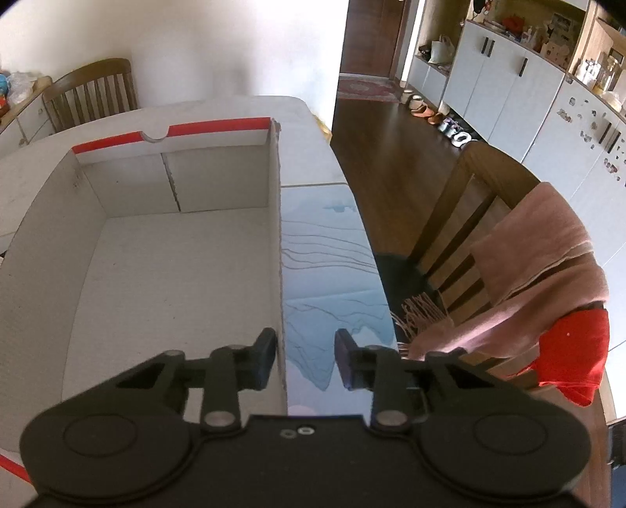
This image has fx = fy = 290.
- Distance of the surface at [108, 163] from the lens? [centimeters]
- 21.5 cm
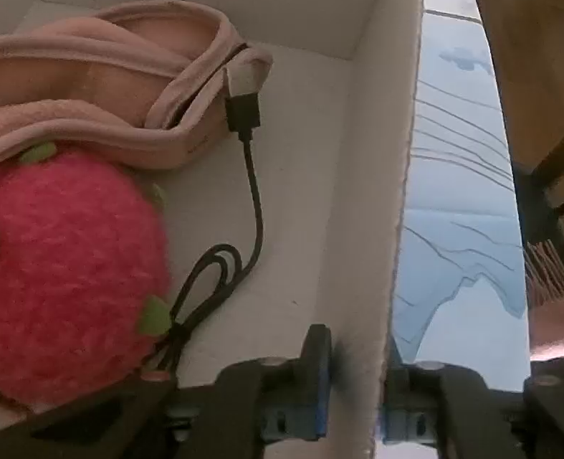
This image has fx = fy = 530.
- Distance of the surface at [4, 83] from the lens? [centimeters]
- 18.9 cm
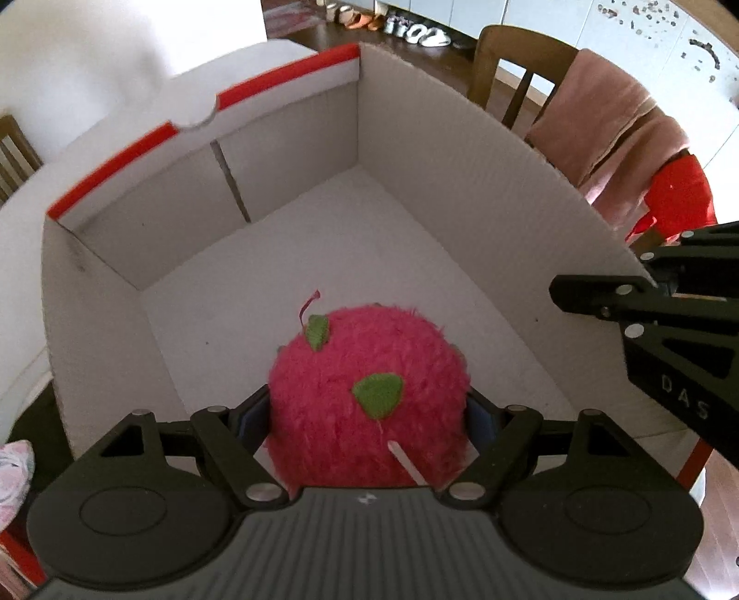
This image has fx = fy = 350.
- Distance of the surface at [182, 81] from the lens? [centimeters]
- 32.5 cm
